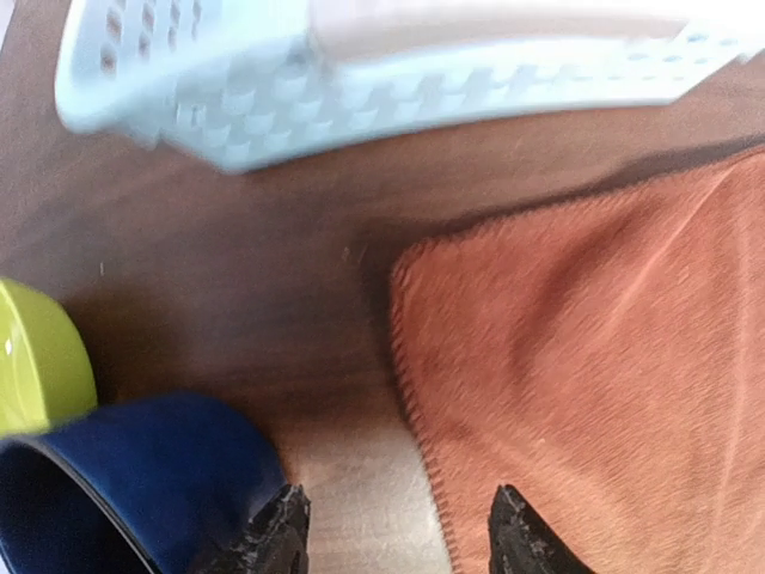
Q: What is the depth gap between the gripper fingertips and the yellow-green cup at (46, 373), along the approach direction only? A rough figure will do.
A: About 32 mm
Q: In this wrist-cam shot, is the dark blue cup at (141, 487) right of the fingers?
A: No
Q: how much distance between gripper fingers and the rust towel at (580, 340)
A rough figure will do.
A: About 90 mm
Q: How should I move — left/right, up/down — so the gripper aims at the yellow-green cup at (46, 373)? A rough figure will do.
A: Left 142 mm, then up 10 mm
